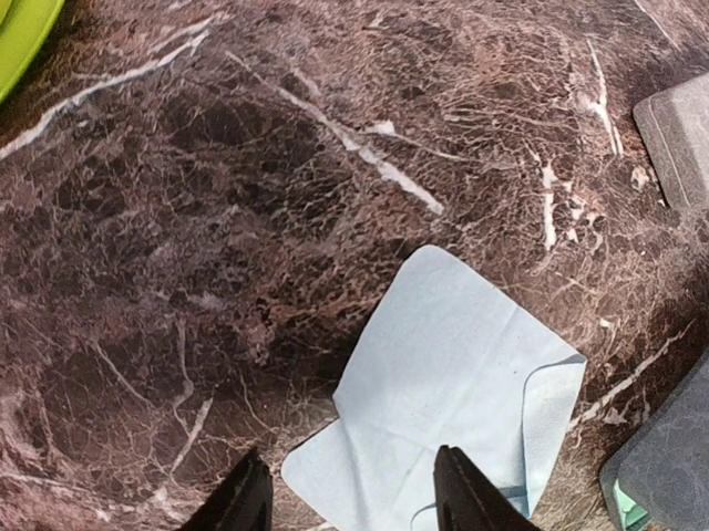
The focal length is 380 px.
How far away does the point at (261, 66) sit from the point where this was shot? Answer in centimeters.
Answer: 14.5 centimeters
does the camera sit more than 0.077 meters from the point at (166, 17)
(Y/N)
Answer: Y
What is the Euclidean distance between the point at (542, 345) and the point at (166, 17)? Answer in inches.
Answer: 9.2 inches
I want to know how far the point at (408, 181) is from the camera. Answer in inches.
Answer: 5.9 inches
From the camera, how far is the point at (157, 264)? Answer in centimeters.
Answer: 14.2 centimeters
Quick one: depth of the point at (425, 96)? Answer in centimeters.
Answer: 15.0 centimeters
